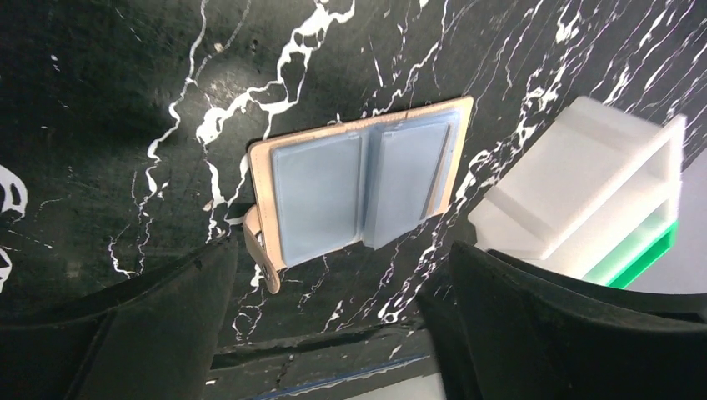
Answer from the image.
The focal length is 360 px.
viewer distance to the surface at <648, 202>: 34.3 cm
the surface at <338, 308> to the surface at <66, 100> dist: 26.1 cm
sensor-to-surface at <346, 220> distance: 25.4 cm
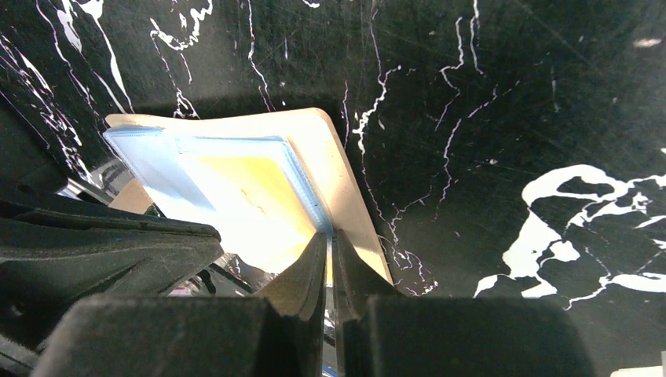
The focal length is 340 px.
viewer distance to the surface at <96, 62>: 16.9 cm
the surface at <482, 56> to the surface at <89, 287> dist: 16.6 cm
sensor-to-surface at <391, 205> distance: 12.5 cm
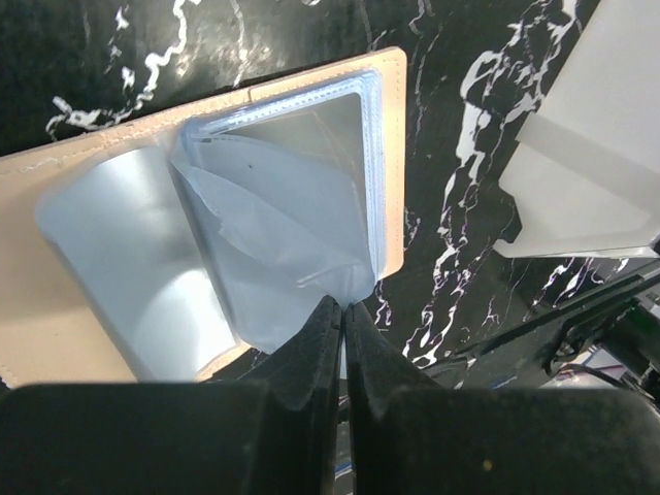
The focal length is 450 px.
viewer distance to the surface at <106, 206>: 13.5 cm
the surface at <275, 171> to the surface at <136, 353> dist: 8.6 cm
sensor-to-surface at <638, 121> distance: 16.9 cm
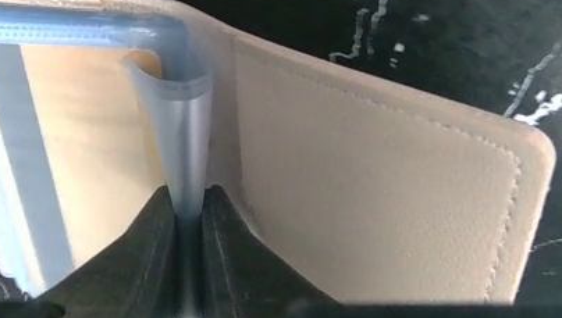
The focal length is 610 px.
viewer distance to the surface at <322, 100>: 13.7 cm
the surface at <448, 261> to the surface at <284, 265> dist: 6.8 cm
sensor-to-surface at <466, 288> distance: 15.2 cm
